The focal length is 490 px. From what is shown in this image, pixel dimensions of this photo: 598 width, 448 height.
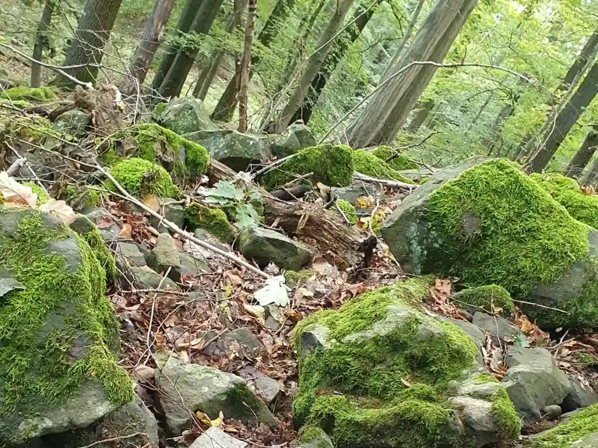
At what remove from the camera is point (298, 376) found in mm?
3283

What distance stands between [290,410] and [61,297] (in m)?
1.53

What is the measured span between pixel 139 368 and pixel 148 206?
221 cm

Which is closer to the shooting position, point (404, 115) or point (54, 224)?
point (54, 224)

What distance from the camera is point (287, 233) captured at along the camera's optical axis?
5.33 meters

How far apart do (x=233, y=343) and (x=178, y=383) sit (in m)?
0.71

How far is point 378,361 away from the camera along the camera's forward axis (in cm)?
285

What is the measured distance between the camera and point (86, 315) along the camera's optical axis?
7.20ft

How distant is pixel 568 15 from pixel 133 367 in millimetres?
14812

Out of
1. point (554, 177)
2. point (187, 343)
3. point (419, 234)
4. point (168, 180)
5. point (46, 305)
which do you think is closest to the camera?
point (46, 305)

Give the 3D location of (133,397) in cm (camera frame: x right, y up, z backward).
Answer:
(-74, -78, -220)

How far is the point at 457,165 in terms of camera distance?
5656mm

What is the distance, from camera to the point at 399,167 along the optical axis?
8336 millimetres

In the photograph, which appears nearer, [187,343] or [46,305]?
[46,305]

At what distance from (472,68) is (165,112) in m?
13.3

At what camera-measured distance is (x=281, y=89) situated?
37.7 ft

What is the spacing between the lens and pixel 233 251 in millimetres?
4711

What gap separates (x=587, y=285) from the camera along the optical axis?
404cm

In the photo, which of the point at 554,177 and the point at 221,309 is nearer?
the point at 221,309

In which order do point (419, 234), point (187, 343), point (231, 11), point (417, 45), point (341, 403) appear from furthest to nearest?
point (231, 11) > point (417, 45) > point (419, 234) > point (187, 343) > point (341, 403)

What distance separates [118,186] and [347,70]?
9.98 meters

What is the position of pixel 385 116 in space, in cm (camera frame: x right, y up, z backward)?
(161, 201, -915)

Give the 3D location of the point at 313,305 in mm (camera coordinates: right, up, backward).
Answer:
(123, -680, -4062)
